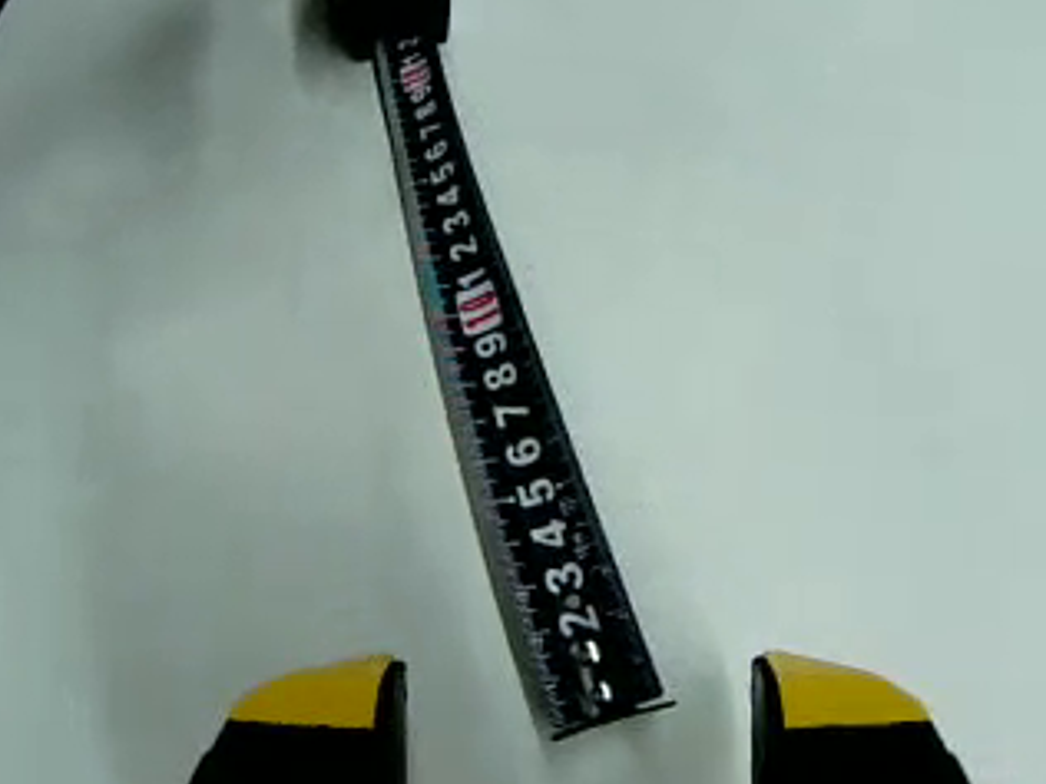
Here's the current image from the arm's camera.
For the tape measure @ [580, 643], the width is 2.5 centimeters.
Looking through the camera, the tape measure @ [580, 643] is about 13.2 centimeters away.
